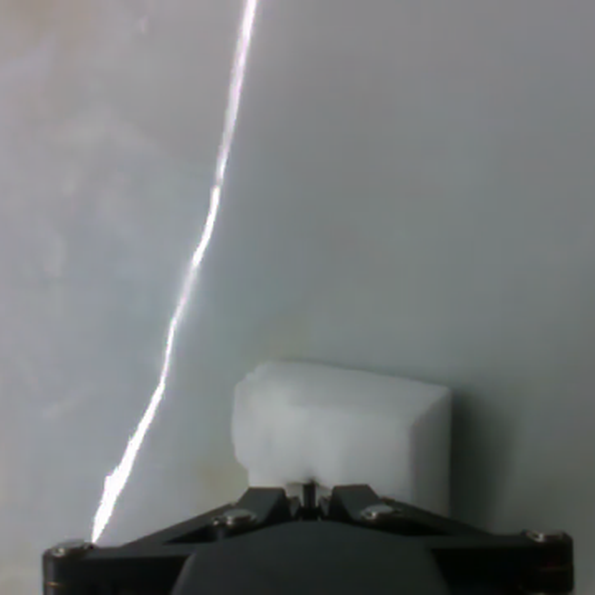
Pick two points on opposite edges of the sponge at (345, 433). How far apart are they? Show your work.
Real size ≈ 7.5 cm
Opposite edges: (233, 416), (448, 450)
Size in the image = sqrt((448 - 233)^2 + (450 - 416)^2) = 218 px
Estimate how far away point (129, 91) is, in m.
0.267
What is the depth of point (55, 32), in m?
0.275
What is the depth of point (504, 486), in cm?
23.8
